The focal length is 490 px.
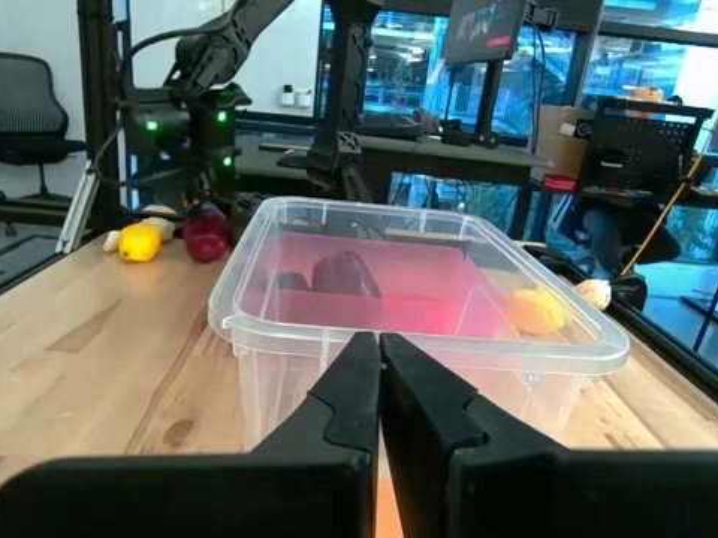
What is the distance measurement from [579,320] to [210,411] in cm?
26.7

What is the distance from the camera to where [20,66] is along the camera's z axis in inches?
119.61

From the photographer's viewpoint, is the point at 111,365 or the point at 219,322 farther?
the point at 111,365

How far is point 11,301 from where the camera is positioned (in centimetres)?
48.8

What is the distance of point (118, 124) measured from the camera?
1.791ft

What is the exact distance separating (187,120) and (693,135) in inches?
98.39

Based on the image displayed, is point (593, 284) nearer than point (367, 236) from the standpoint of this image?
No

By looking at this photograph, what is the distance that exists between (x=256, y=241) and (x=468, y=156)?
2.847ft

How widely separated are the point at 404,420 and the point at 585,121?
2655 mm

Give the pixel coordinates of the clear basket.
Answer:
(421,323)

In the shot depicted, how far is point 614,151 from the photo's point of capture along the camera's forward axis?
2308mm

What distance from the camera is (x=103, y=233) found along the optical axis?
2.409 ft

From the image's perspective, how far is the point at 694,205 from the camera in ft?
7.975

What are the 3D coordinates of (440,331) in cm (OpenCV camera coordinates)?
(7.4, 5.7, 44.7)

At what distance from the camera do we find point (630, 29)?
3.504m

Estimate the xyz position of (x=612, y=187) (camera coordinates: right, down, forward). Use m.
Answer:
(1.214, -0.392, 2.360)

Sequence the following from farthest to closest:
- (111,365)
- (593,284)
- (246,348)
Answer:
(593,284) → (111,365) → (246,348)

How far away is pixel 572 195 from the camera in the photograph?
242.4 cm
